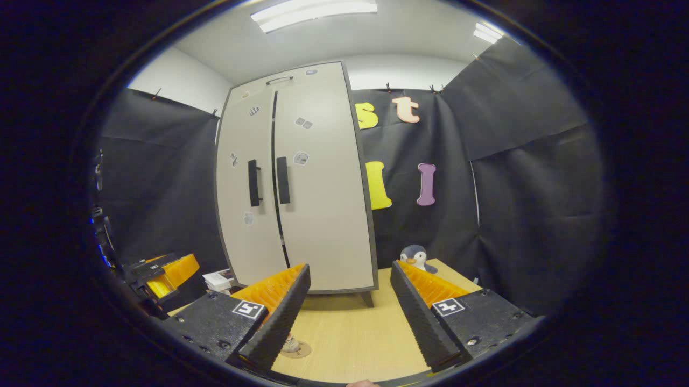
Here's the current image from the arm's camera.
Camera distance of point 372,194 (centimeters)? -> 100.1 centimeters.
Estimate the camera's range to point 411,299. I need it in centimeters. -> 9.0 centimeters.
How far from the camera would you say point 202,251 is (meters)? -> 0.845 meters.
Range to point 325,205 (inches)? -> 18.6 inches.
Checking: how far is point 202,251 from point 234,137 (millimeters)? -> 975 millimeters.
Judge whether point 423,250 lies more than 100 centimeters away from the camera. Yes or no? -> No.
